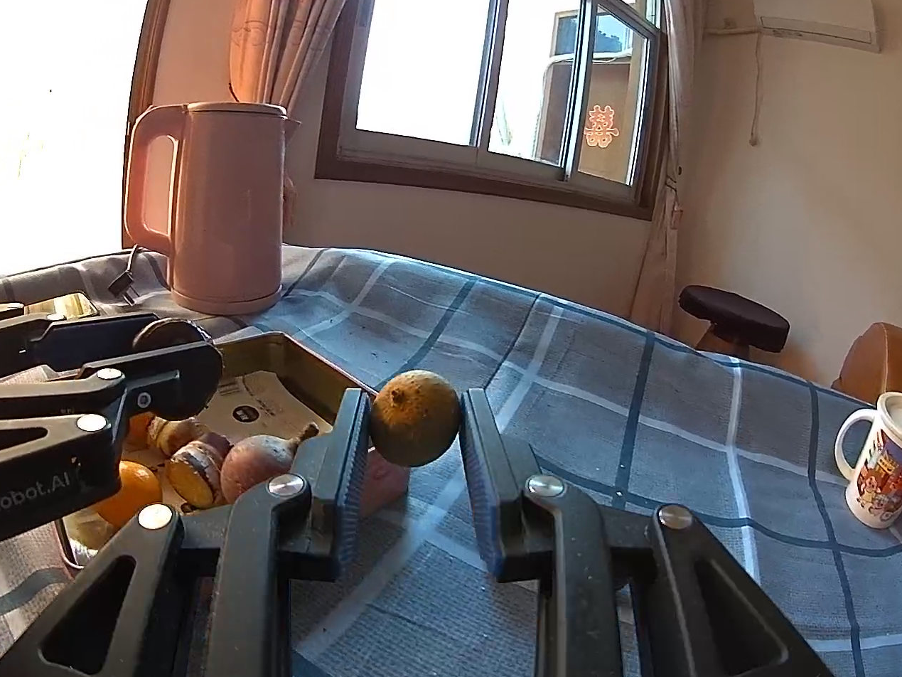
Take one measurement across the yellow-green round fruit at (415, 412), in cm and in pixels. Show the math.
Real size ≈ 2.6 cm
Edges: (415, 370), (415, 466)
Size in pixels = 466 - 370 = 96 px
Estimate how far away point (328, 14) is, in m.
0.942
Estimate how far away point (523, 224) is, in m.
1.647
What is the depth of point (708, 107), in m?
1.946
